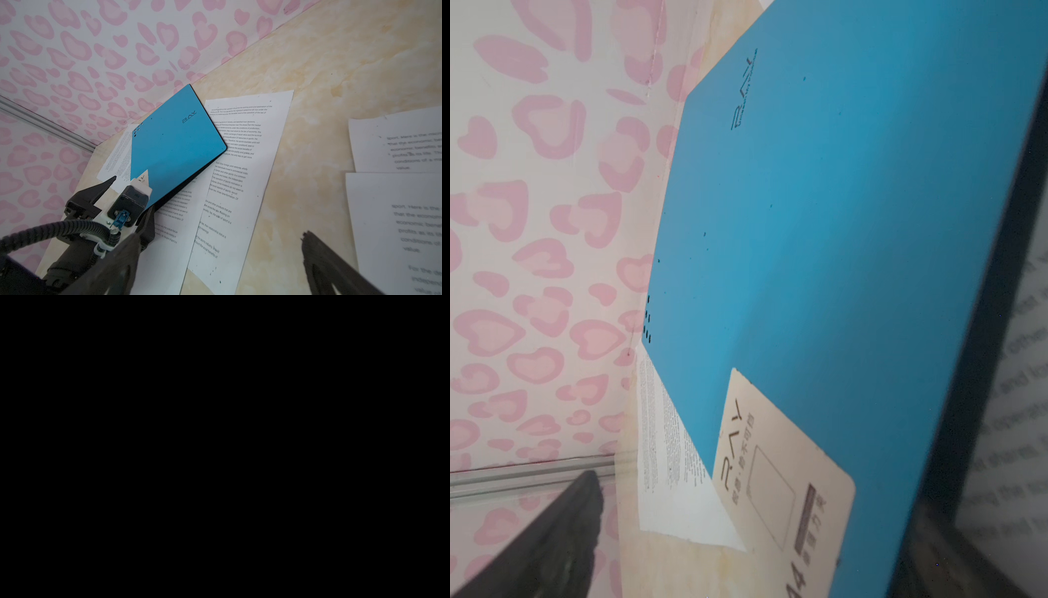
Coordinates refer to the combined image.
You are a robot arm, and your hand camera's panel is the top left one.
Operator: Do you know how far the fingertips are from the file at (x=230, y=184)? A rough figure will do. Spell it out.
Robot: Seventeen centimetres
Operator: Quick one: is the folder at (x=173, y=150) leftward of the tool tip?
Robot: Yep
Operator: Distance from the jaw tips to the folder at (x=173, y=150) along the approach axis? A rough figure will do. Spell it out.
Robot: Twenty-six centimetres
